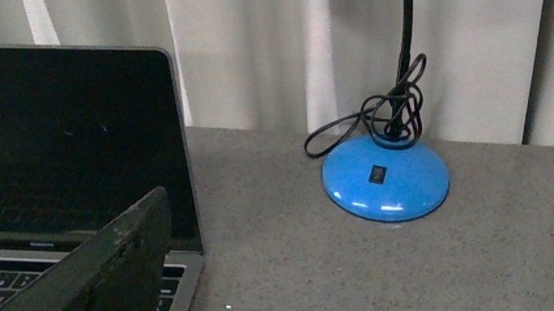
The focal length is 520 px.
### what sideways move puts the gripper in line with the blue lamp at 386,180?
4.7 centimetres right

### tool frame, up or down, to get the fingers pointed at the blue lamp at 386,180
down

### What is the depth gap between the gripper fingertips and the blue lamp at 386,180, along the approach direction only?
33.9 centimetres

